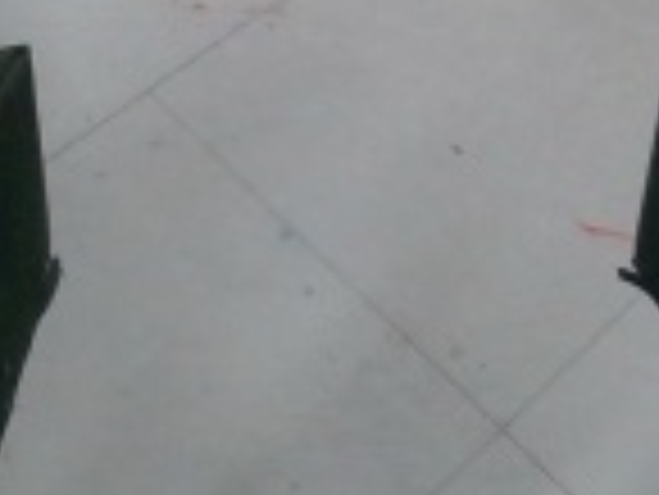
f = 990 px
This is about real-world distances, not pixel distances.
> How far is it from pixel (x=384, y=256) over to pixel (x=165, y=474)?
5.2 cm
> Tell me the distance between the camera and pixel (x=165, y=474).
15.3 cm
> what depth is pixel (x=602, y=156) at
18.2 cm
